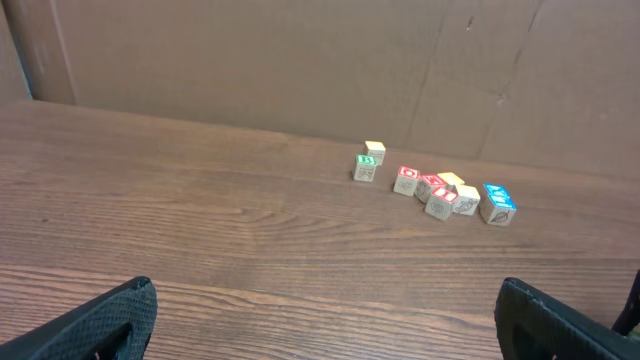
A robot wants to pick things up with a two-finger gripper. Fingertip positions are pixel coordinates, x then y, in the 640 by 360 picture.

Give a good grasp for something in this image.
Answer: [[346, 179], [377, 169]]

